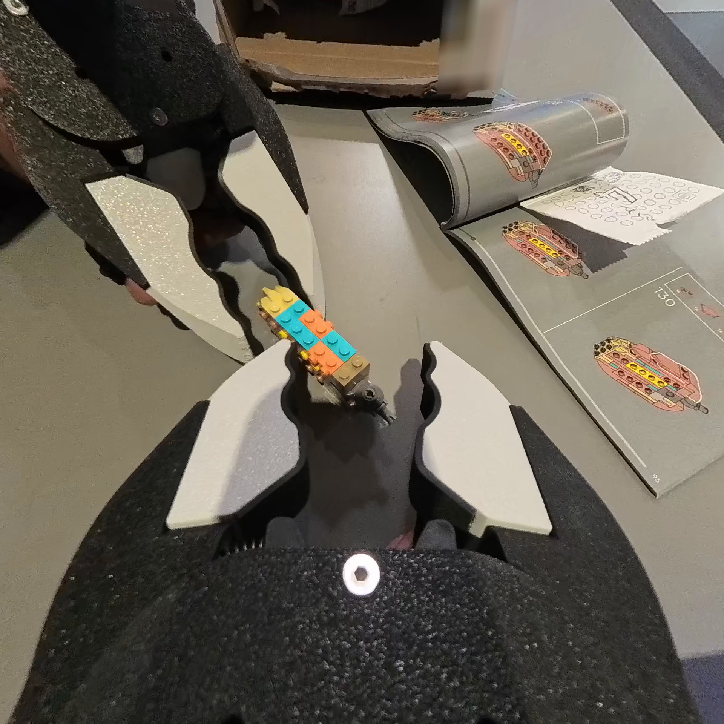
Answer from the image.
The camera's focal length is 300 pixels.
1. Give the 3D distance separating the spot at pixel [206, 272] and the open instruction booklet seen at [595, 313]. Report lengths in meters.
Approximately 0.218 metres.
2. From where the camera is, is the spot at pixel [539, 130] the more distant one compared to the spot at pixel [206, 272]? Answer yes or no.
Yes.
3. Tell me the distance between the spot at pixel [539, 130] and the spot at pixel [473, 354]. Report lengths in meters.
Approximately 0.149 metres.
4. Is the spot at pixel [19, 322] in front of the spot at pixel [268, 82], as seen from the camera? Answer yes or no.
Yes.
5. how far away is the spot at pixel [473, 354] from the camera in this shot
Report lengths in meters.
Approximately 0.179 metres.
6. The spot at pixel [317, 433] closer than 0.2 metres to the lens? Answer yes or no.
Yes.
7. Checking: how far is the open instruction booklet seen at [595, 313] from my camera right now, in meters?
Approximately 0.185 metres.
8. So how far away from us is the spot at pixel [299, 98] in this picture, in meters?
Approximately 0.281 metres.
